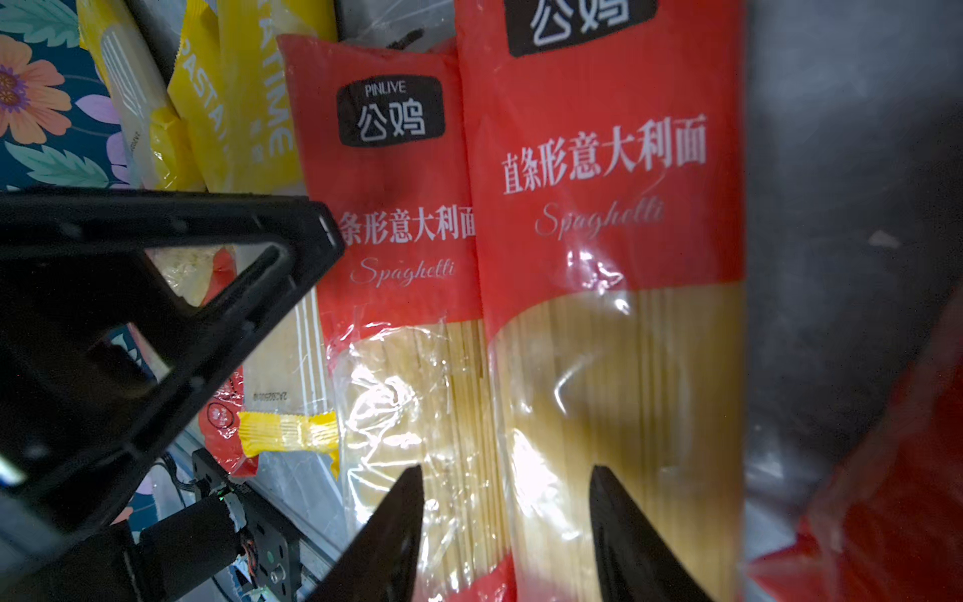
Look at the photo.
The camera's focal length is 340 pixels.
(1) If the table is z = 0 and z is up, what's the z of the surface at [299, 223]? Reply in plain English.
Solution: Its height is 8 cm.
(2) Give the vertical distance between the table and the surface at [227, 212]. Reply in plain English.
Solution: Its height is 9 cm.
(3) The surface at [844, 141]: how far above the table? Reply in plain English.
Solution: Its height is 0 cm.
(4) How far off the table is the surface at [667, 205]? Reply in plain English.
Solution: It's 3 cm up.
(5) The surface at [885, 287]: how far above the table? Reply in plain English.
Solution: It's 0 cm up.
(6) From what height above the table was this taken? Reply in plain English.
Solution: It's 13 cm up.
